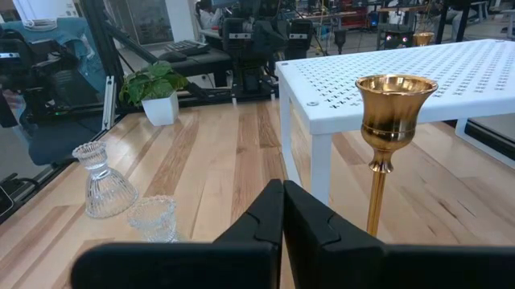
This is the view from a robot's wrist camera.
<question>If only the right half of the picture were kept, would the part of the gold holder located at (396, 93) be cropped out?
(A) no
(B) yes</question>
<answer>A</answer>
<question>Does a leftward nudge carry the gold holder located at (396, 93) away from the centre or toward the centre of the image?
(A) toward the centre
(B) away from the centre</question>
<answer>A</answer>
